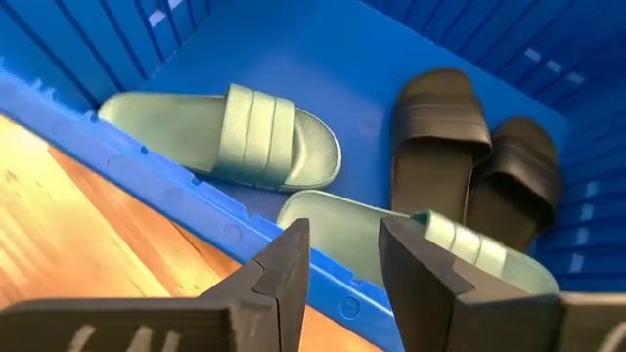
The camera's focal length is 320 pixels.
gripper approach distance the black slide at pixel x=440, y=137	24.7 centimetres
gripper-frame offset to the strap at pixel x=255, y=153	Left 7.3 centimetres, down 3.3 centimetres, forward 21.0 centimetres
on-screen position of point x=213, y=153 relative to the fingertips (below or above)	Above
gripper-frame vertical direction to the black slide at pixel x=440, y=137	Down
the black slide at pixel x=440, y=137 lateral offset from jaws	Right 12.3 centimetres
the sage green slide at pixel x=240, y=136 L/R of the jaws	Left
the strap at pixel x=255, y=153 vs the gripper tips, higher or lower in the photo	Higher
